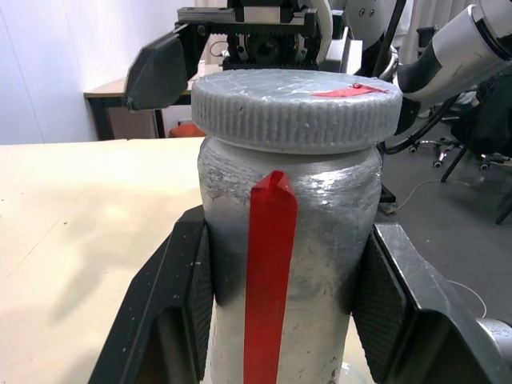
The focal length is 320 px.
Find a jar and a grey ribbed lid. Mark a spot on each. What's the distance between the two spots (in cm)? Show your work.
Jar: at (290, 122), depth ≈ 5.8 cm
Grey ribbed lid: at (264, 110), depth ≈ 5.8 cm
Gap in the image plane ≈ 0.5 cm
Depth gap = 5.8 - 5.8 = 0.0 cm
Distance = √(gap in the image plane² + depth gap²) = √(0.5² + 0.0²) = 0.5 cm
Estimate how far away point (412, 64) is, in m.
0.324
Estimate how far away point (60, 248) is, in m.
0.379
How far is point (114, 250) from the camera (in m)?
0.374
